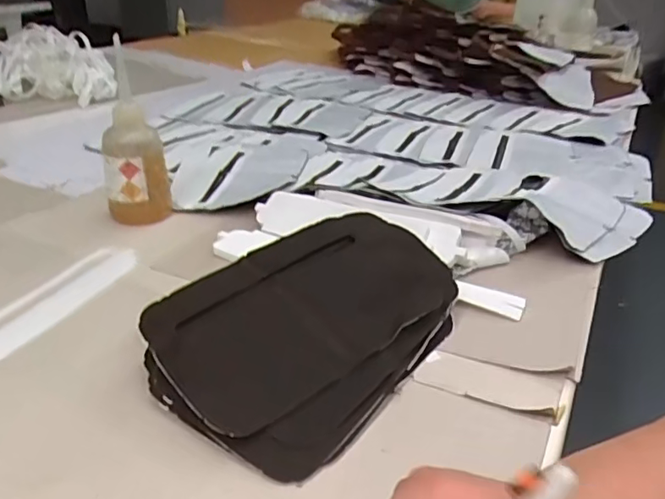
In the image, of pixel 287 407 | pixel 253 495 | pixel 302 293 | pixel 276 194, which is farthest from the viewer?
pixel 276 194

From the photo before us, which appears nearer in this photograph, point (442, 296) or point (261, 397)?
point (261, 397)

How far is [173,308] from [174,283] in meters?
0.117

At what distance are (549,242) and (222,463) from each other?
0.381 meters

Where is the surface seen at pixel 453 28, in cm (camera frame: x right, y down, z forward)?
(29.0, -52.9, 131.1)

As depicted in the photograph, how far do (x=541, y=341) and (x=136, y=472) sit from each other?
0.288m

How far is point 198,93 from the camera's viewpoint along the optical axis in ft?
4.652

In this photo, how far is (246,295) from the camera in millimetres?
399

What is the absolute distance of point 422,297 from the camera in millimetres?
420

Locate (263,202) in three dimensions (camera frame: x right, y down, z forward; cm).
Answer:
(-7.7, -5.2, 61.0)

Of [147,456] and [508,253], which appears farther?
[508,253]

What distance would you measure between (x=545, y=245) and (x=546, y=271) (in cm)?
4.3

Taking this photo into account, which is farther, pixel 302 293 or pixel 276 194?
pixel 276 194

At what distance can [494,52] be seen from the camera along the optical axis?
1222 mm

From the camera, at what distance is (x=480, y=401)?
357mm

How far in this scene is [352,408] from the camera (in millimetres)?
341

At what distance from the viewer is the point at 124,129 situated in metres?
0.568

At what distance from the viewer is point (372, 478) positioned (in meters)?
0.306

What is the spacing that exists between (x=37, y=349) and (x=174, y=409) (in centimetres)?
13.5

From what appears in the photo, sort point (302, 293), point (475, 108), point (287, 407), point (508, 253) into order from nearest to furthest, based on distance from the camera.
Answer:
1. point (287, 407)
2. point (302, 293)
3. point (508, 253)
4. point (475, 108)

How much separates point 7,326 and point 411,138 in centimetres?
65.3

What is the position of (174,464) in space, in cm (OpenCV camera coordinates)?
(-9.0, 12.2, 31.2)

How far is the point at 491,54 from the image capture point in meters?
1.210
